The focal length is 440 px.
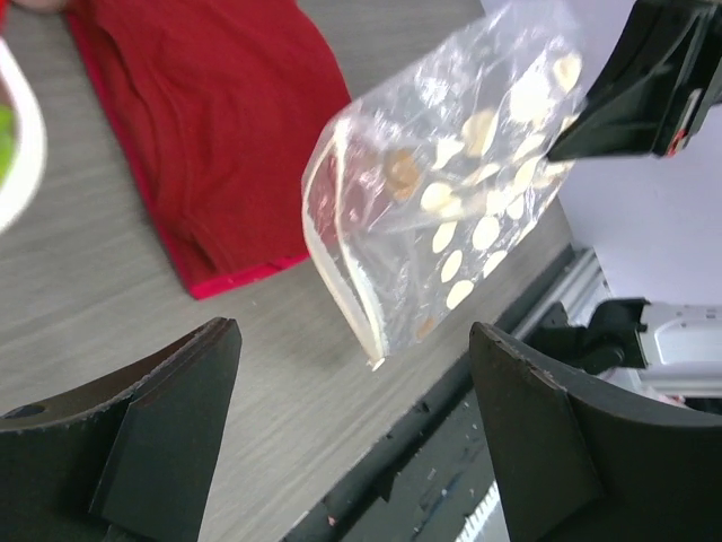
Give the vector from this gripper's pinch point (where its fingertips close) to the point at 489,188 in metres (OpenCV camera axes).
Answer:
(0.092, -0.078, 0.159)

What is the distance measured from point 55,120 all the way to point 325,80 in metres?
0.226

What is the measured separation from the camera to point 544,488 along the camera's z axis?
89 millimetres

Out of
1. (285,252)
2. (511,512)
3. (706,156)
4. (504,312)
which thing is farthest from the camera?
(706,156)

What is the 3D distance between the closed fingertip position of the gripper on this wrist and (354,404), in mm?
288

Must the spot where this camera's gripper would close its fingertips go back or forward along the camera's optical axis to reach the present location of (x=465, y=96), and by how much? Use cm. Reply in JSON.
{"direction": "forward", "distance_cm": 11.7}

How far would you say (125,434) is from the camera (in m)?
0.076

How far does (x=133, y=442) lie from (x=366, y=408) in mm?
363

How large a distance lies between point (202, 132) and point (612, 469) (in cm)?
34.7

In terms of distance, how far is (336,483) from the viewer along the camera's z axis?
39.4cm

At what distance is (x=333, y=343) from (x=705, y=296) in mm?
702

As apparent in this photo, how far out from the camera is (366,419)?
0.423 metres

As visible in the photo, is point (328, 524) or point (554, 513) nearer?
point (554, 513)

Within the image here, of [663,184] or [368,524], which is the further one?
[663,184]

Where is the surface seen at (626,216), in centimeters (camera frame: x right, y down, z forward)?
(47.1, -10.2, 78.2)

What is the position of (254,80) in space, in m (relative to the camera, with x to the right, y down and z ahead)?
(-0.092, -0.164, 0.375)

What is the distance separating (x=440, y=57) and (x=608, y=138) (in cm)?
16.7

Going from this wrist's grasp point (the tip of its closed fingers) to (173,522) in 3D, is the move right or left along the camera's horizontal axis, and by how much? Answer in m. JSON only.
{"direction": "left", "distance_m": 0.038}

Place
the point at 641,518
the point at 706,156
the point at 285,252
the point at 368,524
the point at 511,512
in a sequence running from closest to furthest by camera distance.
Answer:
1. the point at 641,518
2. the point at 511,512
3. the point at 285,252
4. the point at 368,524
5. the point at 706,156

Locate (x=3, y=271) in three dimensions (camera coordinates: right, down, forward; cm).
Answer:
(-21.8, -0.1, 26.7)

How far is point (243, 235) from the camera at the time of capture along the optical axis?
33.4 centimetres

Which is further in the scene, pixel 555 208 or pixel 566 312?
pixel 555 208

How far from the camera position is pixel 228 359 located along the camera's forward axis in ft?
0.447

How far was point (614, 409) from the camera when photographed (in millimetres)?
73

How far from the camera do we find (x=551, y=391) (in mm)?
86

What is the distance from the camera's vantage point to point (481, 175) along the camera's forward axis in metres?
0.298

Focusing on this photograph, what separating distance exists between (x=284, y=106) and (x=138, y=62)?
0.118 meters
